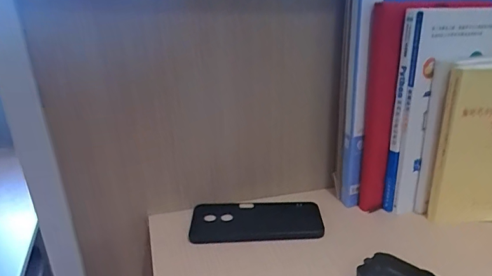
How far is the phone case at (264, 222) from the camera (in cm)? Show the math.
Endpoints: (190, 224), (322, 218)
Actual span ≈ 17.1 cm
Span in pixels = sqrt((322 - 190)^2 + (224 - 218)^2) = 132 px
Focal length ≈ 410 px
Distance = focal length * actual span / span in pixels = 410 * 17.1 / 132 = 53.1 cm
